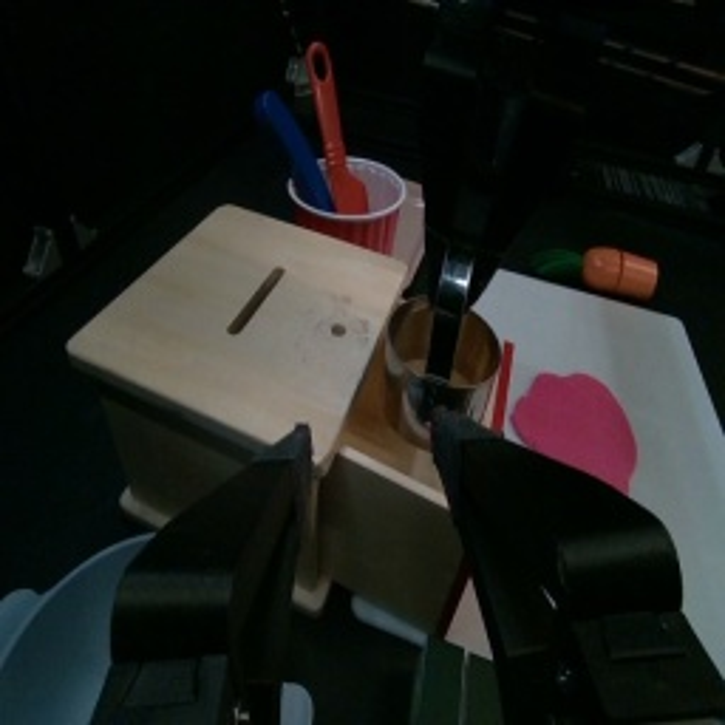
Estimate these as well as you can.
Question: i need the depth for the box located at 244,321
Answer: Maybe 0.208 m.

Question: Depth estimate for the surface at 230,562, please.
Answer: Close to 0.075 m.

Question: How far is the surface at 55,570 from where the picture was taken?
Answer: The depth is 0.214 m.

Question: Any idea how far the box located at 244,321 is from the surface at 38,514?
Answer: Around 0.139 m, point to point.

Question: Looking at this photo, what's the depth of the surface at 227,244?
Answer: I'd say 0.239 m.

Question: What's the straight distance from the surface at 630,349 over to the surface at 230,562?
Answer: Close to 0.399 m.

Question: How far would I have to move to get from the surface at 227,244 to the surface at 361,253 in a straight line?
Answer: My estimate is 0.073 m.

